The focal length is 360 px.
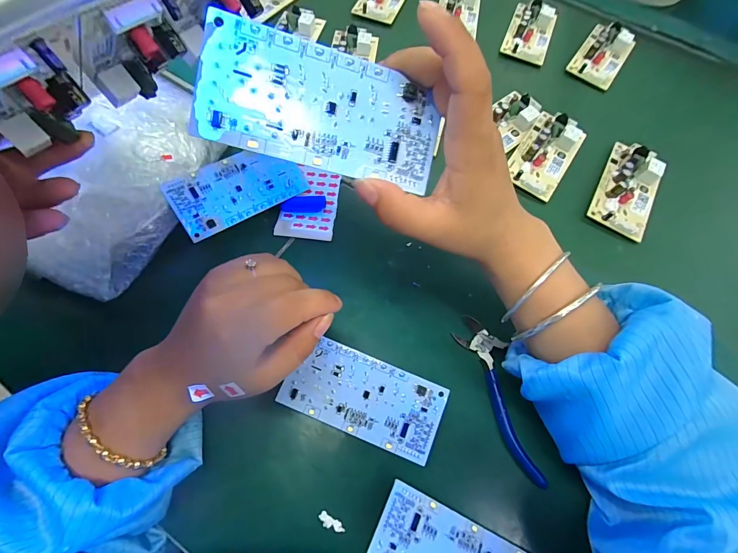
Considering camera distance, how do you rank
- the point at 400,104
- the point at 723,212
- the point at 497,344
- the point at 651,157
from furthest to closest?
the point at 723,212 > the point at 651,157 > the point at 497,344 > the point at 400,104

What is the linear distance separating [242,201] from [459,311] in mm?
213

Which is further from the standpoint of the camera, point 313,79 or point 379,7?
point 379,7

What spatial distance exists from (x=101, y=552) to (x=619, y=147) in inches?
21.45

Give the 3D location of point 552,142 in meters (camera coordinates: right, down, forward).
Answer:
(0.195, -0.143, 0.379)

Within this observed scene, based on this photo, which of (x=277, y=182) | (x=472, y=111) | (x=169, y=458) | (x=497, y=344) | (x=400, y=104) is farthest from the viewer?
(x=277, y=182)

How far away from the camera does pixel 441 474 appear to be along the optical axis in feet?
0.867

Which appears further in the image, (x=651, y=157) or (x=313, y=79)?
(x=651, y=157)

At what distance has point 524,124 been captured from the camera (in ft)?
1.263

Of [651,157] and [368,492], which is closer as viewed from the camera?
[368,492]

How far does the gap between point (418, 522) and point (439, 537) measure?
15 mm

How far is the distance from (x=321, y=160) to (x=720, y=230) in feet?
1.705

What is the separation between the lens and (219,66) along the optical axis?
159 millimetres

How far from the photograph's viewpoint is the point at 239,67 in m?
0.161

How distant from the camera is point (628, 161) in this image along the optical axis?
36.3 centimetres

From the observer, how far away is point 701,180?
50.3cm

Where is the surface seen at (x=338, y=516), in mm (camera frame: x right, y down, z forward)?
(-21, 164, 244)

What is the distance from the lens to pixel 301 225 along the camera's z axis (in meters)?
0.332

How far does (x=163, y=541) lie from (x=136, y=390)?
0.112 metres

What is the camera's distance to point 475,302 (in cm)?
30.5

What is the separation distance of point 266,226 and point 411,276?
0.142m

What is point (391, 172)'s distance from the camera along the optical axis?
183mm

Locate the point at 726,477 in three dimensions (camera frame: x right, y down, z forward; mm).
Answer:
(193, 108, 192)
